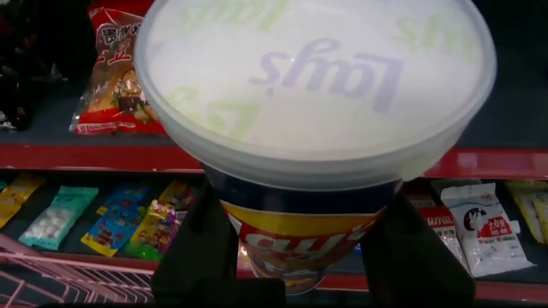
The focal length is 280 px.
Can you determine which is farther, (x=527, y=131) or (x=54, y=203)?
(x=54, y=203)

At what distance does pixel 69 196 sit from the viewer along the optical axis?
2.884ft

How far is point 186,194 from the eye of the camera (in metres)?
0.854

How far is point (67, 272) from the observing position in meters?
0.551

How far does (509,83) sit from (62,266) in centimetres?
85.6

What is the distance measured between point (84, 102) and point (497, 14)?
0.777 m

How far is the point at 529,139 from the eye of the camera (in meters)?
0.347

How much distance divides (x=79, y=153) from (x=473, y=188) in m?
0.882

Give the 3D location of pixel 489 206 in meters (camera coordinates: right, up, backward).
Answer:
(0.546, -0.115, -0.699)

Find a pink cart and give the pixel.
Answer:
[51,278]

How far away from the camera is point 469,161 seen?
0.346m

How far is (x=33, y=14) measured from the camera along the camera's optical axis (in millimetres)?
531

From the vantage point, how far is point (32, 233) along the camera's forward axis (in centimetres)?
77.7

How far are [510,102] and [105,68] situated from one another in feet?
2.093

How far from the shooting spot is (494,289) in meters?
0.625

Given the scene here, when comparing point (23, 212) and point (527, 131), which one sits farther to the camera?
point (23, 212)

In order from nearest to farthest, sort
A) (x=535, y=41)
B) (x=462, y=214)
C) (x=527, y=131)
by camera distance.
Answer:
(x=527, y=131) → (x=535, y=41) → (x=462, y=214)

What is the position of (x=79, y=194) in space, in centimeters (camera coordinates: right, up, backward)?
(-63.0, -10.7, -88.1)
